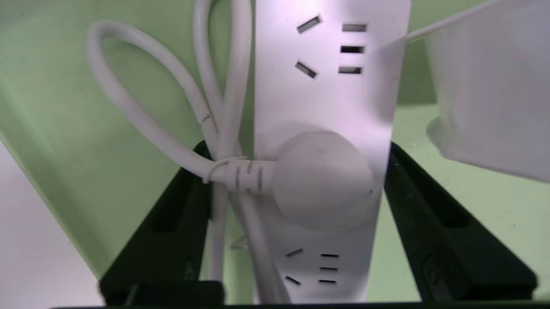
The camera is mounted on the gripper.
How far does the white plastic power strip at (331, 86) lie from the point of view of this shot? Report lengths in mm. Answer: 90 millimeters
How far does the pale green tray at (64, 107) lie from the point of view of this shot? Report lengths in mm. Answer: 133 millimeters
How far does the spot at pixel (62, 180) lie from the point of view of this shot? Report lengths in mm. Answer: 144 millimeters
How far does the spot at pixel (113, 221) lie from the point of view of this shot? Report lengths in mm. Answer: 150 millimeters
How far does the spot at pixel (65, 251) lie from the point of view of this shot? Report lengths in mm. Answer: 160 millimeters
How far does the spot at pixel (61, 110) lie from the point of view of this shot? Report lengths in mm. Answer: 133 millimeters
